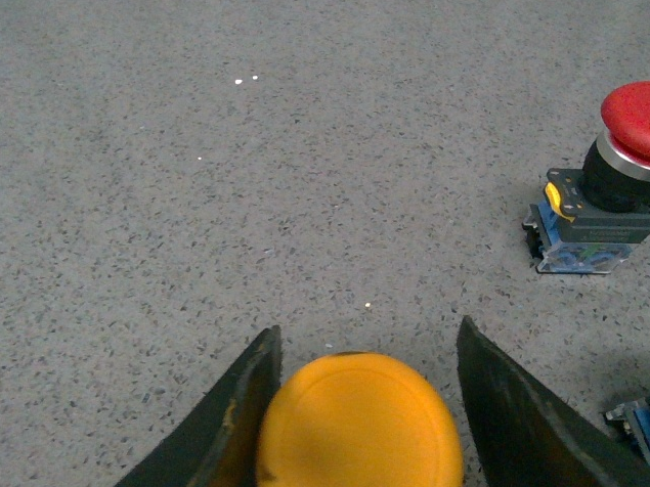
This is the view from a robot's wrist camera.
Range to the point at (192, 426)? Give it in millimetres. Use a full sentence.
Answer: Relative to the camera, the point at (192, 426) sits at a depth of 66 millimetres.
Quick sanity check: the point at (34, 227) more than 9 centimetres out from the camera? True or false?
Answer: true
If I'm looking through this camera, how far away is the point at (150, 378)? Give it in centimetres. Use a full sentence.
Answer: In camera coordinates, the point at (150, 378) has a depth of 15.9 centimetres.
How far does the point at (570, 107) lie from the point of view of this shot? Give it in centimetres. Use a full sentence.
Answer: From where the picture was taken, the point at (570, 107) is about 26.2 centimetres away.
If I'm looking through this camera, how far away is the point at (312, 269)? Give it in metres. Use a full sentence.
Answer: The camera is separated from the point at (312, 269) by 0.189 metres.
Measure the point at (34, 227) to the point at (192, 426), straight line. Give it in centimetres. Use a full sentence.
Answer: A string stretched from the point at (34, 227) to the point at (192, 426) would measure 19.3 centimetres.
